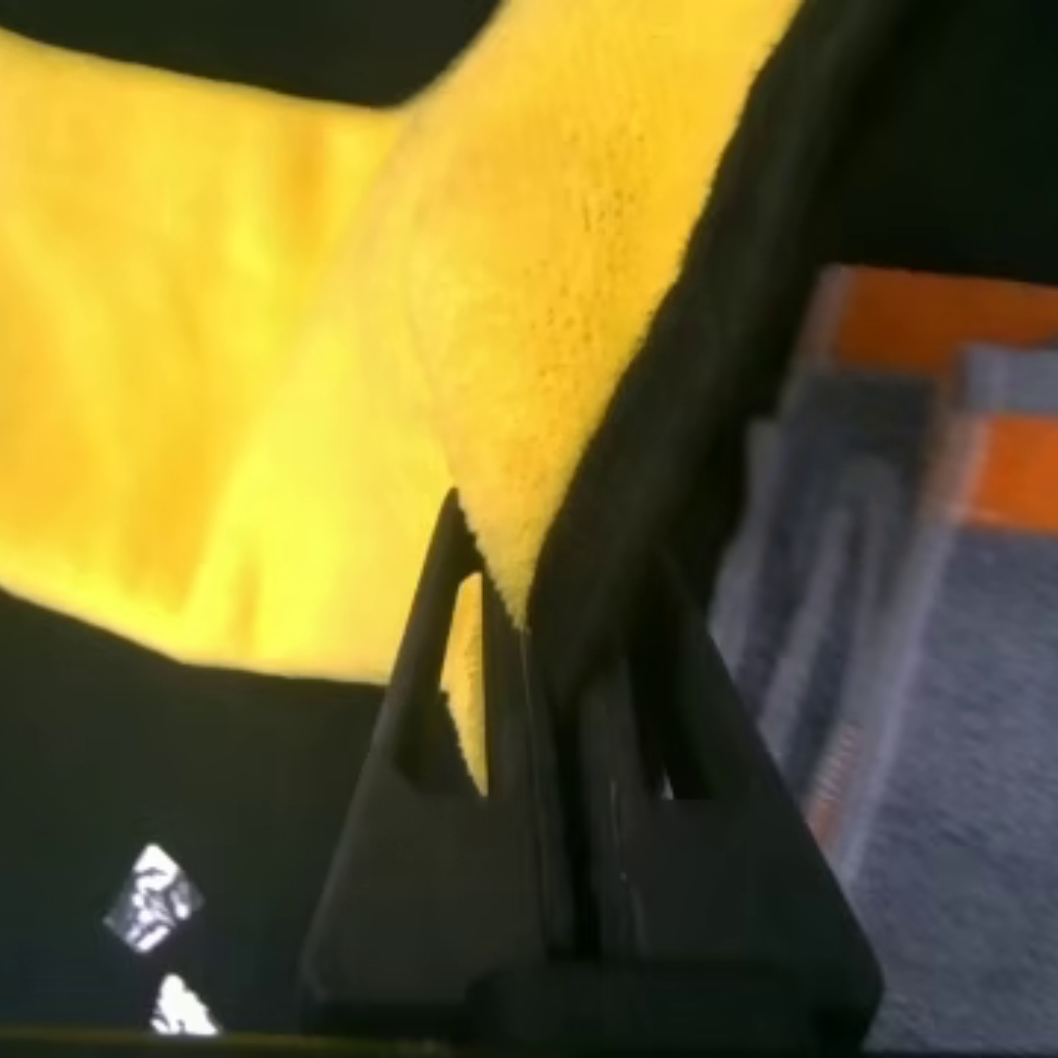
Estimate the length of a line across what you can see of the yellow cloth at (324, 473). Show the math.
Real size ~ 14.4 cm
Edges: (324, 104), (324, 674)
Apparent size = 674 - 104 = 570 px
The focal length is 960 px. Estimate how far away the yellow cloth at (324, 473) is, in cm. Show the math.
Distance from the camera = focal length * real size / apparent size = 960 * 14.4 / 570 = 24.3 cm
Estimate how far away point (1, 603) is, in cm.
27.6
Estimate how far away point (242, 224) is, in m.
0.245
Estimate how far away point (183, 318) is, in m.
0.251
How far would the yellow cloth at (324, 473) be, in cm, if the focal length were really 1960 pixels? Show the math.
Distance from the camera = focal length * real size / apparent size = 1960 * 14.4 / 570 = 49.5 cm
